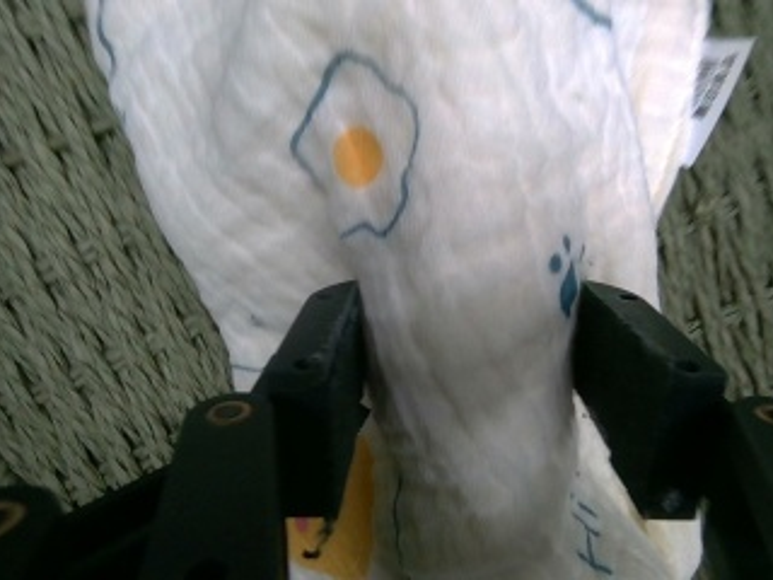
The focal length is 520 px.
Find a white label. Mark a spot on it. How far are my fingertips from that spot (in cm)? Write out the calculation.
Where the fingertips would meet: at (472, 320), depth ~ 11.2 cm
White label: at (725, 51), depth ~ 12.6 cm
Ahead = object depth - fingertip depth = 12.6 - 11.2 = 1.4 cm
Right of the fingertips ~ 6.3 cm
Down from the fingertips ~ -6.4 cm
Straight-line distance = sqrt(ahead**2 + right**2 + down**2) = sqrt(1.4**2 + 6.3**2 + (-6.4)**2) = 9.1 cm
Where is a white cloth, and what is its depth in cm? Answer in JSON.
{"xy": [423, 148], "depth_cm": 8.2}
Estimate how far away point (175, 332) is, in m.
0.127
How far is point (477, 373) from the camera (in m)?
0.086
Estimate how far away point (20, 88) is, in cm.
11.9
